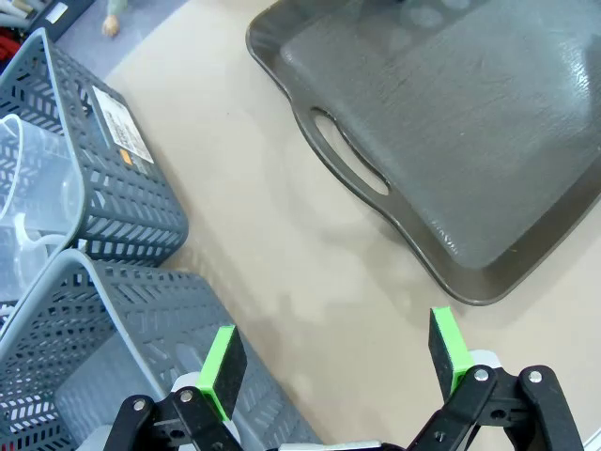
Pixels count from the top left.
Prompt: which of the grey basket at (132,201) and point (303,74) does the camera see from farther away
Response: Point (303,74), I'd say.

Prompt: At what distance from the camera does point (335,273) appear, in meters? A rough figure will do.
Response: Depth: 0.25 m.

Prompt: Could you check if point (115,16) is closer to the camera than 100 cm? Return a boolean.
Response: false

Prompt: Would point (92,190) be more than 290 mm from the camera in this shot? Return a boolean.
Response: false

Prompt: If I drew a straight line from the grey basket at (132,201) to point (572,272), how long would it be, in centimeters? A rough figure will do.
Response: About 33 cm apart.

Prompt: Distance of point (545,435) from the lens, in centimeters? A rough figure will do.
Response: Depth: 6 cm.

